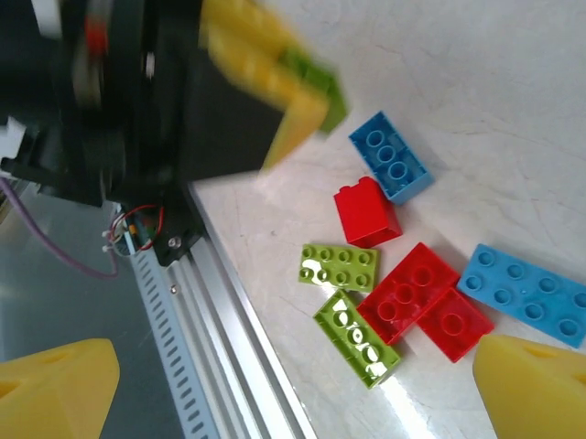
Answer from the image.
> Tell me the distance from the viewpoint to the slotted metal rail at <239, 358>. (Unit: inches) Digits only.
12.6
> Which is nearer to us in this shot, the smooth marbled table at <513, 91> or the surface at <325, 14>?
smooth marbled table at <513, 91>
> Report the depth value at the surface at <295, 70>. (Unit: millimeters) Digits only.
163
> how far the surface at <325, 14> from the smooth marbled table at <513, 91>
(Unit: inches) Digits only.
7.7
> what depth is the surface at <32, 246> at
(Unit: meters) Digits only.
0.605
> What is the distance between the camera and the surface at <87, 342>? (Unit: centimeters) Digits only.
8.6
